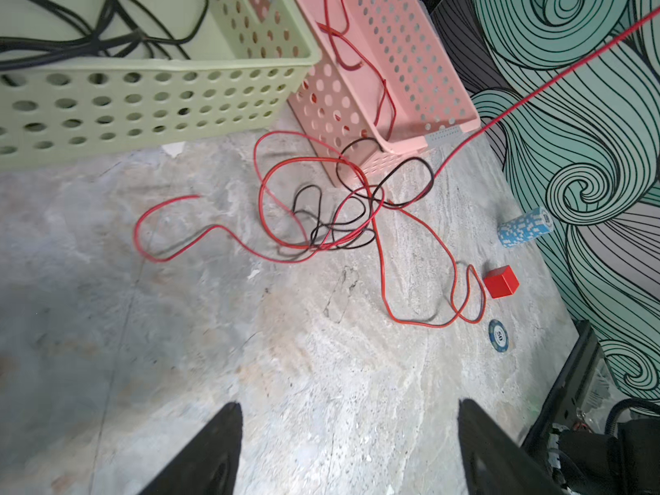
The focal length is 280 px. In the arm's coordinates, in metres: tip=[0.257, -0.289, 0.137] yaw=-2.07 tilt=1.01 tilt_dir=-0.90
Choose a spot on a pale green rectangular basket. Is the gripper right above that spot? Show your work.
Pale green rectangular basket: pixel (67, 110)
Where the gripper would land: (251, 398)
Offset right in the image ≈ -0.125 m
Offset up in the image ≈ 0.128 m
Image right, in the arm's axes = (cos(yaw), sin(yaw)) = (cos(-2.07), sin(-2.07)) = (-0.479, -0.878)
Image up, in the arm's axes = (-sin(yaw), cos(yaw)) = (0.878, -0.479)
Move = offset right * image right + offset up * image up = -0.125 * (-0.479, -0.878) + 0.128 * (0.878, -0.479) = (0.172, 0.048) m
New position = tip + move = (0.257, -0.289) + (0.172, 0.048) = (0.429, -0.241) m
Distance to move = sqrt(0.172^2 + 0.048^2) = 0.179 m
Lined up (within 0.02 m)? 0.179 >= 0.02, so no
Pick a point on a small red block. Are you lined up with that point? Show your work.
Small red block: pixel (501, 282)
Where the gripper would land: (251, 398)
Offset right in the image ≈ 0.315 m
Offset up in the image ≈ 0.130 m
Image right, in the arm's axes = (cos(yaw), sin(yaw)) = (cos(-2.07), sin(-2.07)) = (-0.479, -0.878)
Image up, in the arm's axes = (-sin(yaw), cos(yaw)) = (0.878, -0.479)
Move = offset right * image right + offset up * image up = 0.315 * (-0.479, -0.878) + 0.130 * (0.878, -0.479) = (-0.037, -0.339) m
New position = tip + move = (0.257, -0.289) + (-0.037, -0.339) = (0.220, -0.628) m
Distance to move = sqrt((-0.037)^2 + (-0.339)^2) = 0.341 m
Lined up (within 0.02 m)? 0.341 >= 0.02, so no
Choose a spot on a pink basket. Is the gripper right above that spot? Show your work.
Pink basket: pixel (334, 104)
Where the gripper would land: (251, 398)
Offset right in the image ≈ 0.025 m
Offset up in the image ≈ 0.224 m
Image right, in the arm's axes = (cos(yaw), sin(yaw)) = (cos(-2.07), sin(-2.07)) = (-0.479, -0.878)
Image up, in the arm's axes = (-sin(yaw), cos(yaw)) = (0.878, -0.479)
Move = offset right * image right + offset up * image up = 0.025 * (-0.479, -0.878) + 0.224 * (0.878, -0.479) = (0.185, -0.129) m
New position = tip + move = (0.257, -0.289) + (0.185, -0.129) = (0.442, -0.418) m
Distance to move = sqrt(0.185^2 + (-0.129)^2) = 0.226 m
Lined up (within 0.02 m)? 0.226 >= 0.02, so no
